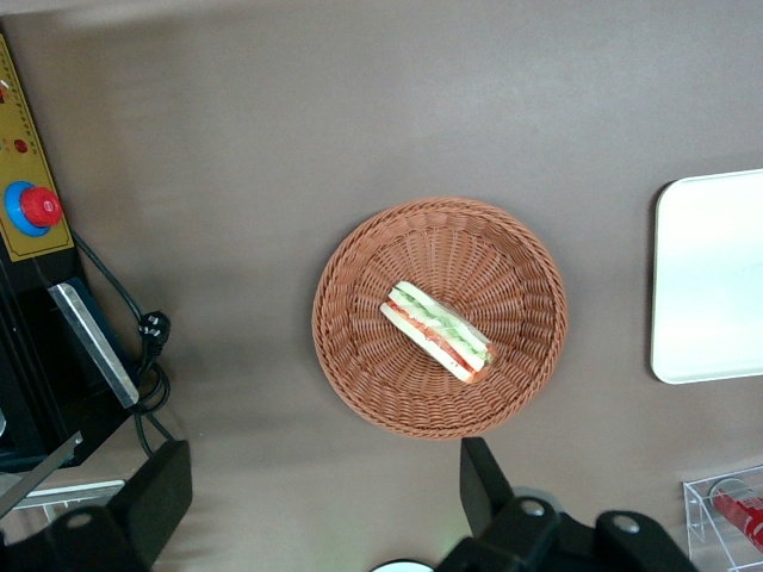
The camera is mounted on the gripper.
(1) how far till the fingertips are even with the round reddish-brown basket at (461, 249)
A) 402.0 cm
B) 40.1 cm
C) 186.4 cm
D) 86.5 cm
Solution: B
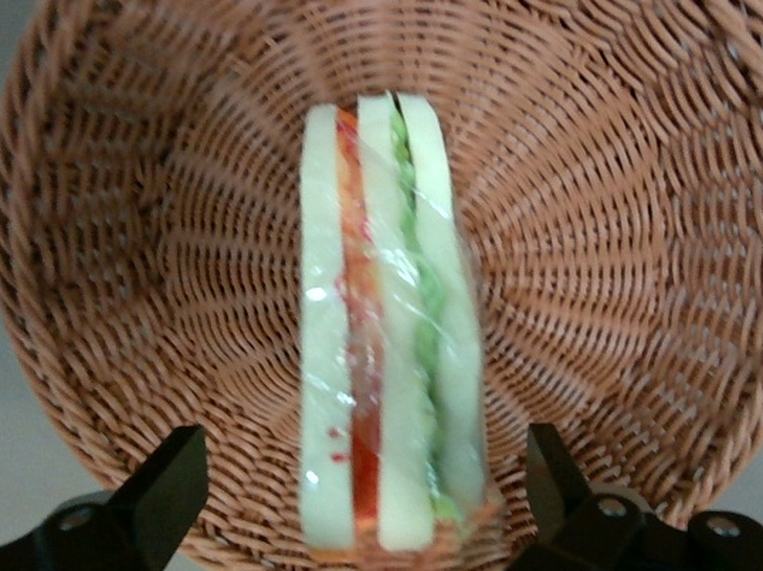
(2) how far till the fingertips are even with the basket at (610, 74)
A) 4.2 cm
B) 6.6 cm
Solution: B
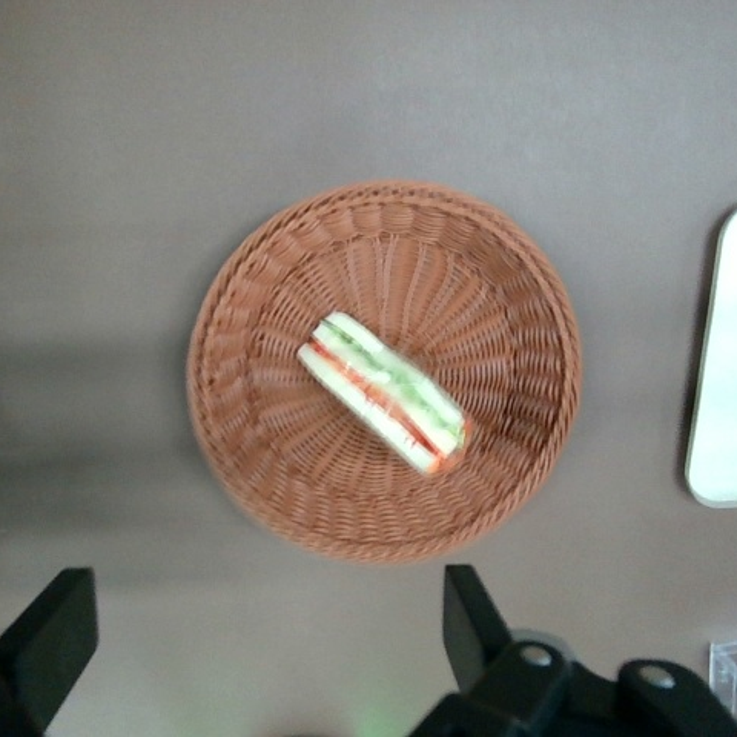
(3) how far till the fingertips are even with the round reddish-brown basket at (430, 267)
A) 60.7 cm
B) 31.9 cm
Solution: B
